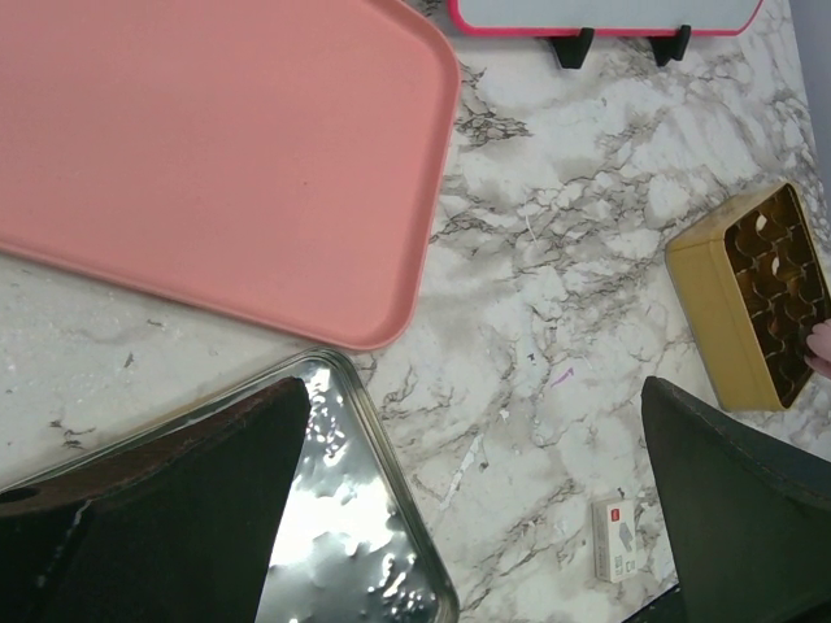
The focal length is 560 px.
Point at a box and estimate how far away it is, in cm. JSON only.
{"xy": [614, 512], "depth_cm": 41.1}
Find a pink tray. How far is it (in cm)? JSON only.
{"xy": [198, 142], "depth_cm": 27.5}
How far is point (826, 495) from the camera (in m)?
0.072
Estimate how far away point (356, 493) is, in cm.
30.3
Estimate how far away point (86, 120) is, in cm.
24.7
